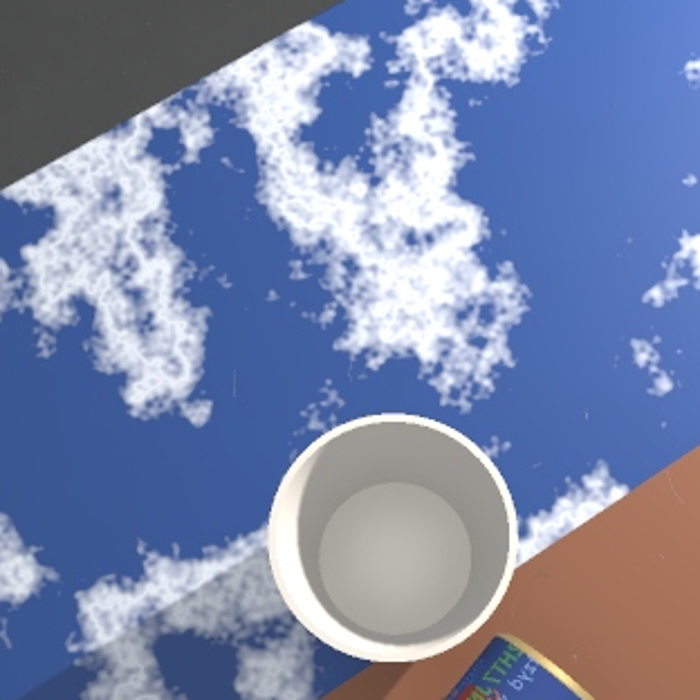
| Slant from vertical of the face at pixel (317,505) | 11° |
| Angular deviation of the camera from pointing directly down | 16° |
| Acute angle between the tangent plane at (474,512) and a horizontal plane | 79° |
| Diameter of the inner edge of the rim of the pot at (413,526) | 12 cm |
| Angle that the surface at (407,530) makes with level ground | 0° |
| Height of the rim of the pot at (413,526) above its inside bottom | 9 cm |
